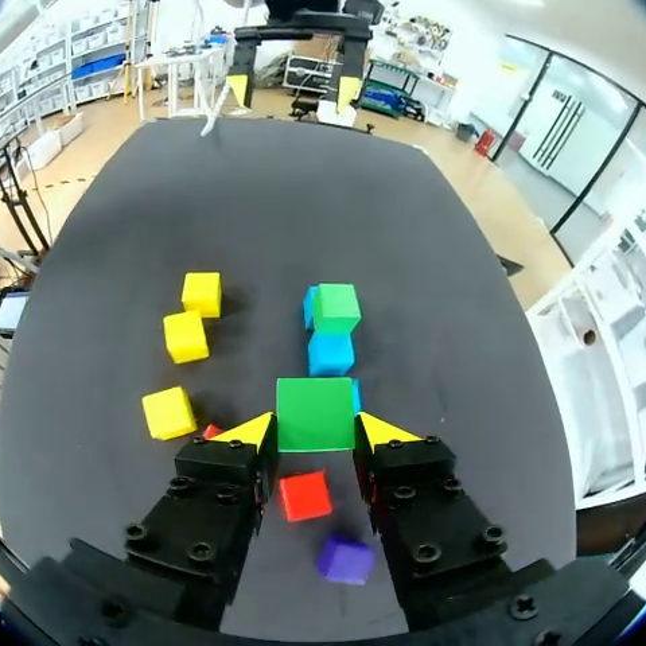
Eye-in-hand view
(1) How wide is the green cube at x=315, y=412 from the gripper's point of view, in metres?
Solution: 0.033
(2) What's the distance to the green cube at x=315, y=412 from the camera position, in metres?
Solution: 0.109
